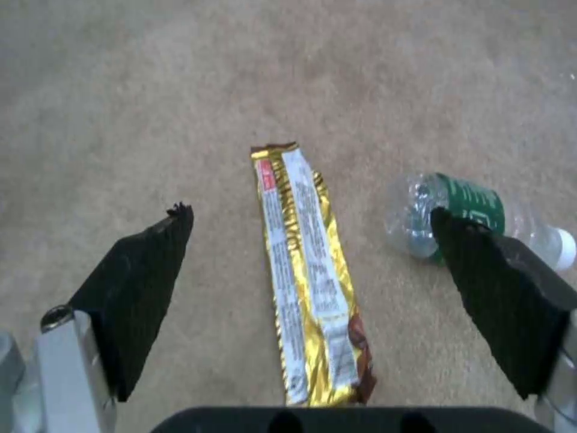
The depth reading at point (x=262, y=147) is 31.3 centimetres.
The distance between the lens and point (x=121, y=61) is 33.7 centimetres.
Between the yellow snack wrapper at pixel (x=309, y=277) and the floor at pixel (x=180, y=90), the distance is 22.2 centimetres.
